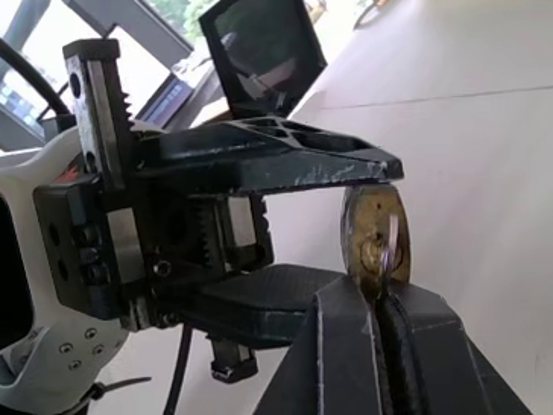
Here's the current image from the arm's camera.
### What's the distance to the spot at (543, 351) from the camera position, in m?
It's roughly 0.236 m from the lens.

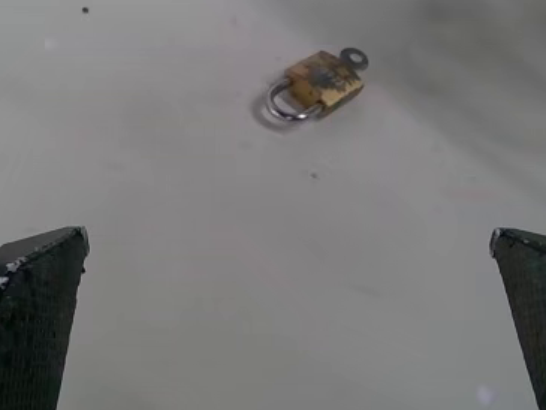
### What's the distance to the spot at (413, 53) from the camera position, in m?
It's roughly 0.265 m from the lens.

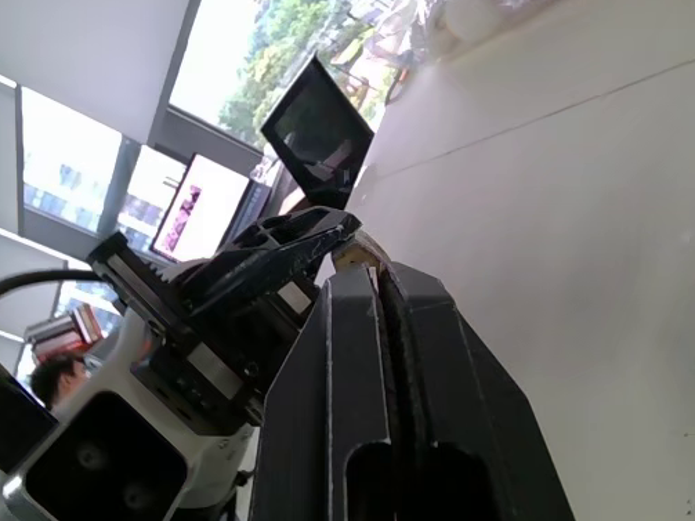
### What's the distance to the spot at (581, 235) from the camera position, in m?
It's roughly 0.297 m from the lens.

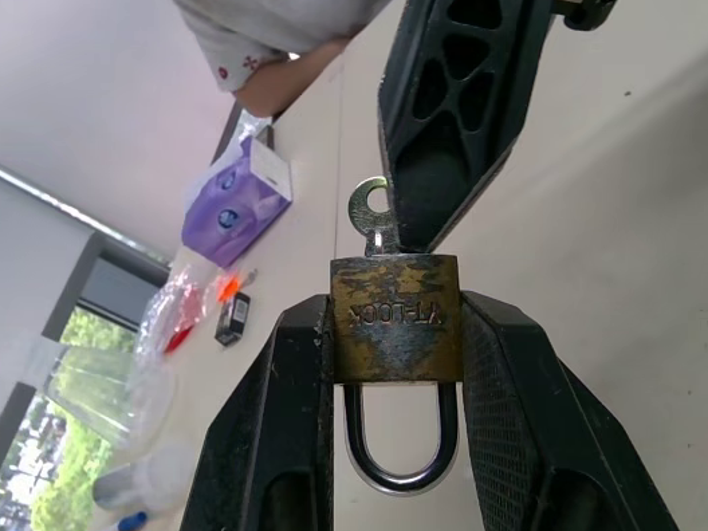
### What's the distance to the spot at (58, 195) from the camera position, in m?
It's roughly 0.975 m from the lens.

